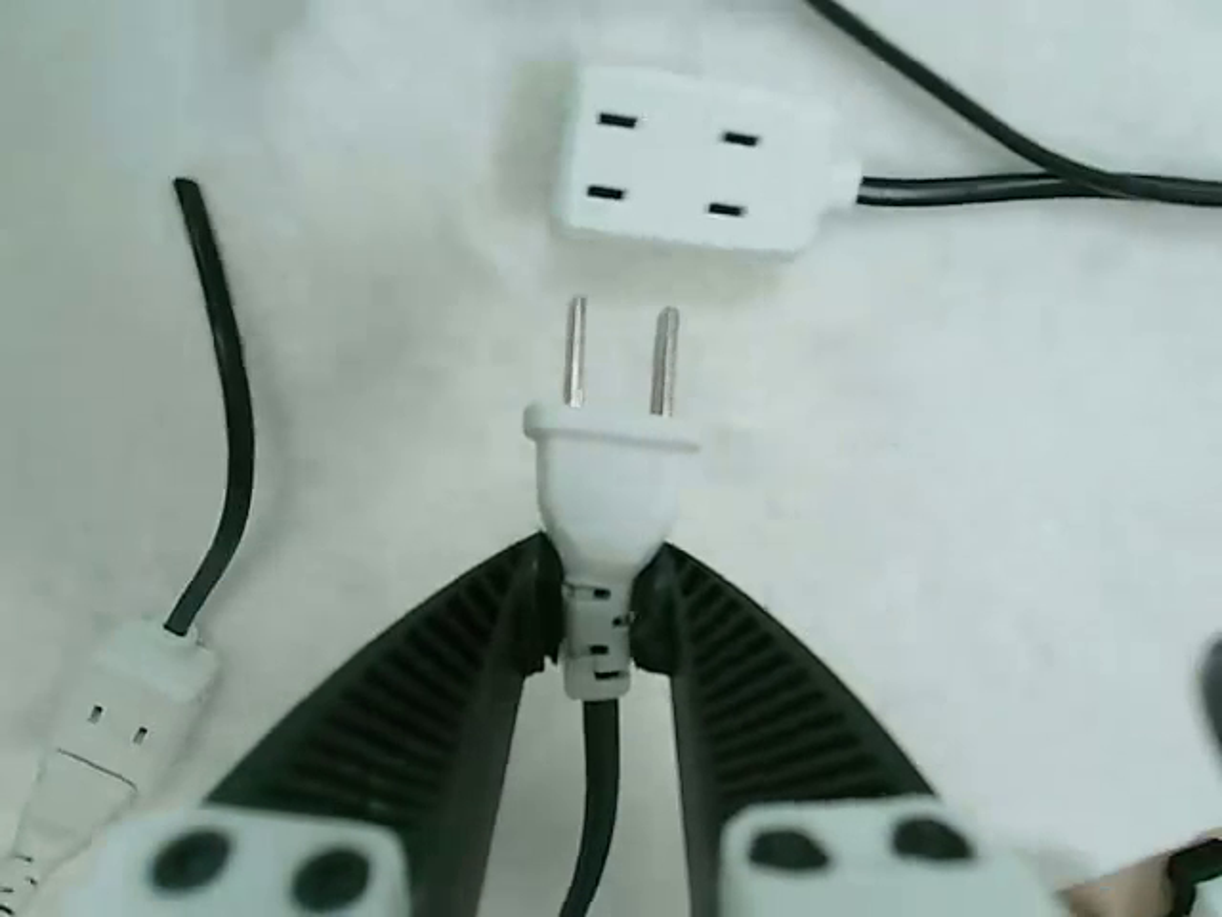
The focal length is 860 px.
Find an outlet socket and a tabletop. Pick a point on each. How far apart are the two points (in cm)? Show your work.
Outlet socket: at (688, 161), depth ≈ 15.0 cm
Tabletop: at (993, 497), depth ≈ 19.7 cm
Difference across the image ≈ 9.5 cm
Depth difference = 19.7 - 15.0 = 4.7 cm
Total distance = sqrt(difference across the image^2 + depth difference^2) = sqrt(9.5^2 + 4.7^2) = 10.6 cm
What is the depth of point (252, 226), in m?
0.180
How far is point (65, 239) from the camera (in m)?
0.183
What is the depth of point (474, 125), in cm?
16.9
